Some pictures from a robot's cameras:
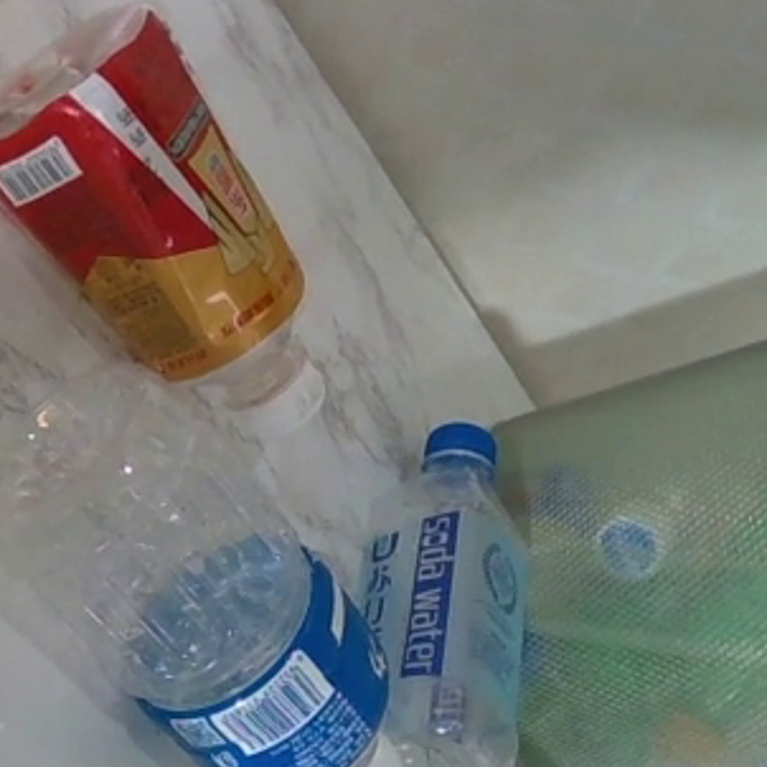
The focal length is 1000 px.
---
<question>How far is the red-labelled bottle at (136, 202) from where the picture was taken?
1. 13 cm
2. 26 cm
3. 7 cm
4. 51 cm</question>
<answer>2. 26 cm</answer>
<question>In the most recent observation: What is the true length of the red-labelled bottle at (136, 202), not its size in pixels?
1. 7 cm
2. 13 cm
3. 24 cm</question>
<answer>2. 13 cm</answer>
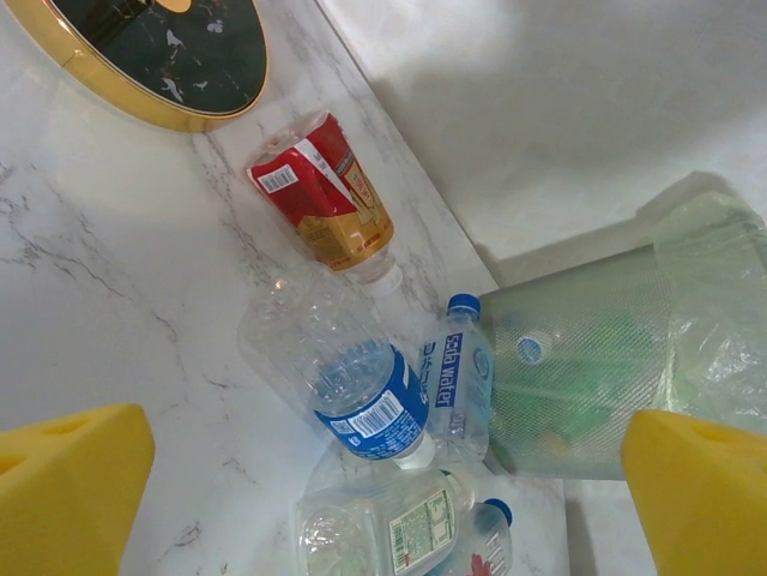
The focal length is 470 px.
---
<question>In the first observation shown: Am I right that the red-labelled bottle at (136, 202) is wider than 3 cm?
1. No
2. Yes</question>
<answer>2. Yes</answer>
